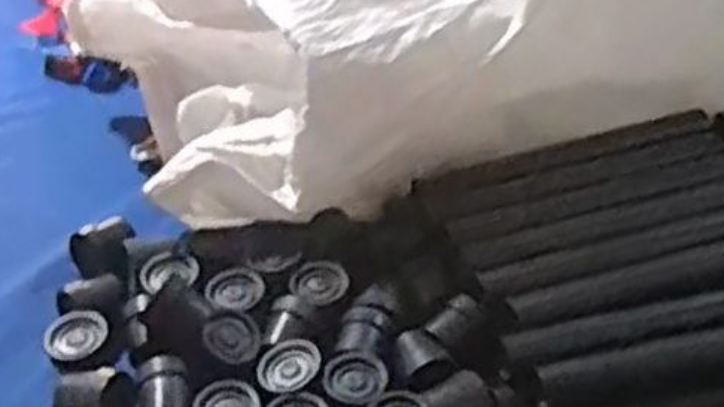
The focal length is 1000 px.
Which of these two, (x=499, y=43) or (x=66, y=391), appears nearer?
(x=66, y=391)

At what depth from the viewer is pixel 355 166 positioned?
655 mm

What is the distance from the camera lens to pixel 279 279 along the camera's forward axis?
0.628 metres

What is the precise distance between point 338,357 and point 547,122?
0.896 ft

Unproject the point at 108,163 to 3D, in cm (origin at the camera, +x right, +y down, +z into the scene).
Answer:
(-19.8, -3.2, 77.4)

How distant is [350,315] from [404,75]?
5.86 inches

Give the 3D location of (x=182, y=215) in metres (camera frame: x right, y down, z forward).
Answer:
(-0.116, 0.007, 0.647)

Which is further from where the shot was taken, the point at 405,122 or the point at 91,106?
the point at 91,106

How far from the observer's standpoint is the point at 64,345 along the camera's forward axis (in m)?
0.588

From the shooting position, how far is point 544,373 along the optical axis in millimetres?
551

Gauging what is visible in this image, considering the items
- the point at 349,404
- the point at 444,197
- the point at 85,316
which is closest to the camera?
the point at 349,404

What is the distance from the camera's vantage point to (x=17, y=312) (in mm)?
650

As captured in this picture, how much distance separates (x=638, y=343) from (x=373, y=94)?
209 mm

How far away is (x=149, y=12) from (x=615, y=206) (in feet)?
1.199

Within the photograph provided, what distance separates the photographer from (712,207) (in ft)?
2.146

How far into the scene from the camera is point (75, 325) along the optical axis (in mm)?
596

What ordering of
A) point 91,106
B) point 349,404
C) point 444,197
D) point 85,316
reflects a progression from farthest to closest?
point 91,106 > point 444,197 > point 85,316 > point 349,404

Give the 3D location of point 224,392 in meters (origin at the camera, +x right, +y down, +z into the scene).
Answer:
(-0.075, 0.102, 0.554)

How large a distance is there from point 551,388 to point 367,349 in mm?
107

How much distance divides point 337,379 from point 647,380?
0.168m

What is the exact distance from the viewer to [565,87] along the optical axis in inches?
28.86

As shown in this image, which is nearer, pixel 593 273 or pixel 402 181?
pixel 593 273

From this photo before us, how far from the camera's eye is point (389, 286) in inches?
24.54
